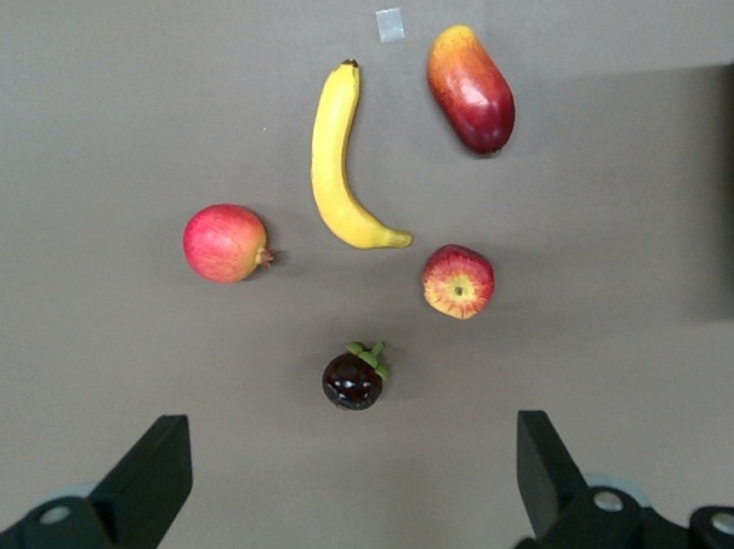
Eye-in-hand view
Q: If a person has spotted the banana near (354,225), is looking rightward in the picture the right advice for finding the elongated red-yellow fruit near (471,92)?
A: yes
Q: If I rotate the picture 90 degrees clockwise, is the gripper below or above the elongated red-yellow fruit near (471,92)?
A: above
